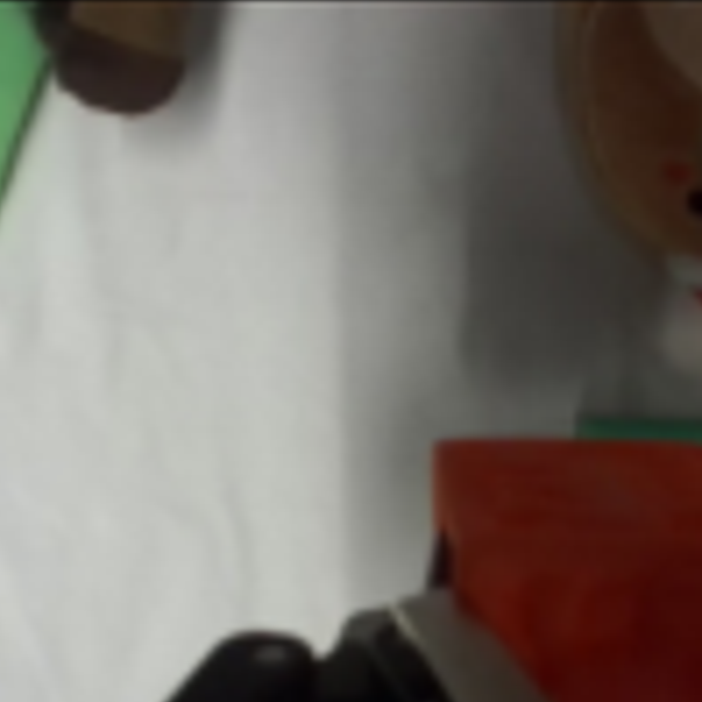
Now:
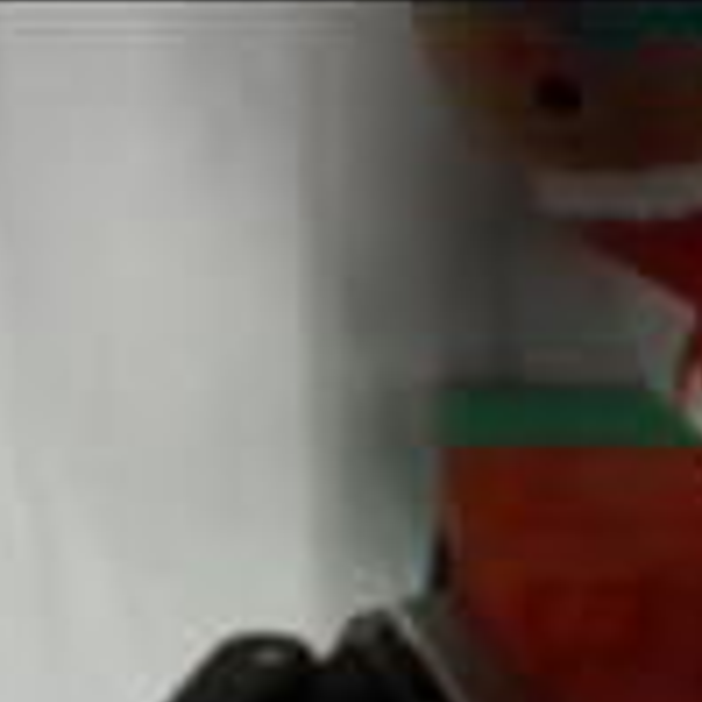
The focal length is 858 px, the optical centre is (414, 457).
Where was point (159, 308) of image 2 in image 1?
[346, 359]
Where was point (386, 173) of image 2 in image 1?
[535, 249]
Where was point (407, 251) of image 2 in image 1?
[550, 311]
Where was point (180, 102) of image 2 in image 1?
[371, 196]
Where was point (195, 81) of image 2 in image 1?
[383, 180]
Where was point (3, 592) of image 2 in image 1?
[206, 594]
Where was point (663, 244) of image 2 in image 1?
out of view
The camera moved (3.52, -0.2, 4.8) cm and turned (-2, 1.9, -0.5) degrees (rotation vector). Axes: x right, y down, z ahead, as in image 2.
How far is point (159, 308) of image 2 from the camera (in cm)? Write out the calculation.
Same point in image 1: (346, 359)
Lens distortion: small
With the camera's turn undone = (346, 359) rotated by (2, -1.9, 0.5) degrees = (318, 327)
Disparity in x = 318 - 159 = 159 px
Pixels from centre = 318 - 414 = -96 px
Depth = (focal length * move right - pixels from centre * move ahead) / disparity = (858 * 3.52 - (-96) * 4.8) / 159 = (3020.16 - (-460.8)) / 159 = 3480.96 / 159 = 21.9 cm
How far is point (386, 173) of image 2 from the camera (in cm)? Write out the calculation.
Same point in image 1: (535, 249)
Lens distortion: small
With the camera's turn undone = (535, 249) rotated by (2, -1.9, 0.5) degrees = (509, 219)
Disparity in x = 509 - 386 = 123 px
Pixels from centre = 509 - 414 = 95 px
Depth = (focal length * move right - pixels from centre * move ahead) / disparity = (858 * 3.52 - 95 * 4.8) / 123 = (3020.16 - 456) / 123 = 2564.16 / 123 = 20.8 cm
